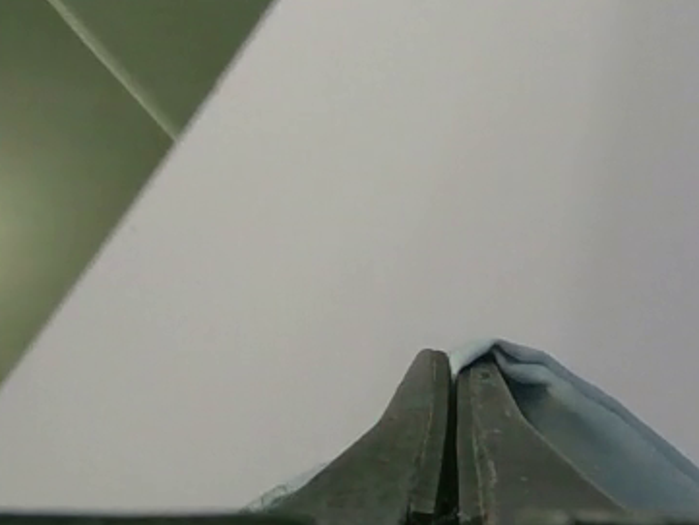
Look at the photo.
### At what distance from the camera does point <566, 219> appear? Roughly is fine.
approximately 0.41m

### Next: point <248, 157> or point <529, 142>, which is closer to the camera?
point <529, 142>

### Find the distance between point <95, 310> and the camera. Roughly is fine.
approximately 0.52m

